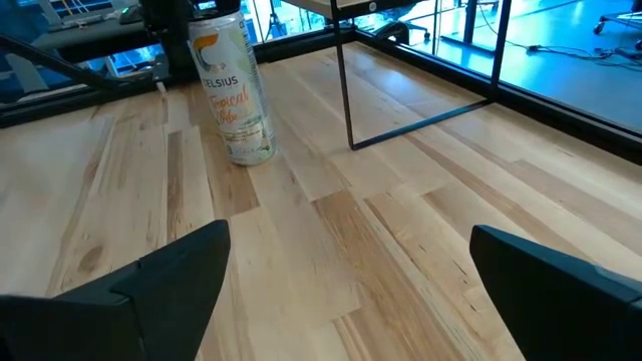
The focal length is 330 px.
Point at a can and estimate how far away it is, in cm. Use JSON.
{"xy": [222, 50], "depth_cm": 29.3}
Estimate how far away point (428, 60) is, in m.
0.517
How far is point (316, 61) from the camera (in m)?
0.642
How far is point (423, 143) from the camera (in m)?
0.360
